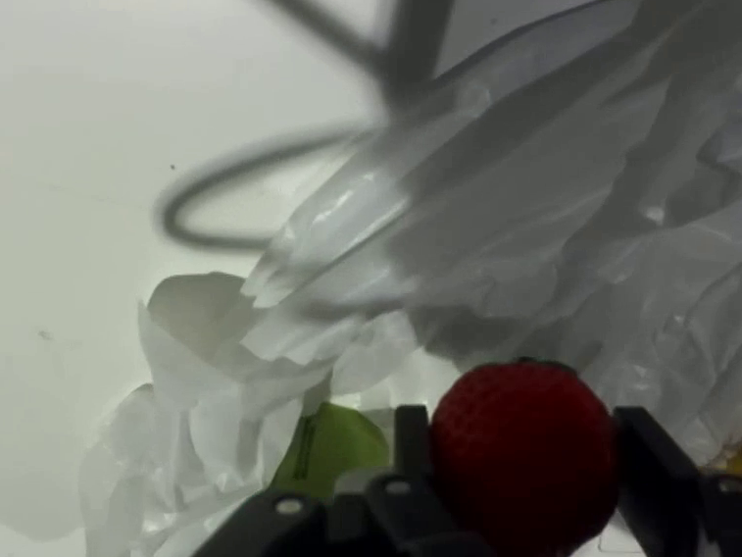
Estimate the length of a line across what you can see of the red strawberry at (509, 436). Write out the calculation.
Actual size ≈ 4.4 cm
Endpoints: (463, 376), (588, 538)
Apparent size = √((588 − 463)² + (538 − 376)²) = 205 px
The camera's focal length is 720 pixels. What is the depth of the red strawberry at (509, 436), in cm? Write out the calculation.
Depth = focal length × actual size / apparent size = 720 × 4.4 / 205 = 15.5 cm
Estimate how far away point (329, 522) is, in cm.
12.3
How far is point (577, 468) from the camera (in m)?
0.149
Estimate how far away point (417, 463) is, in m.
0.136
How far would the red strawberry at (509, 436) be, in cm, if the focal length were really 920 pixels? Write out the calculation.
Depth = focal length × actual size / apparent size = 920 × 4.4 / 205 = 19.7 cm
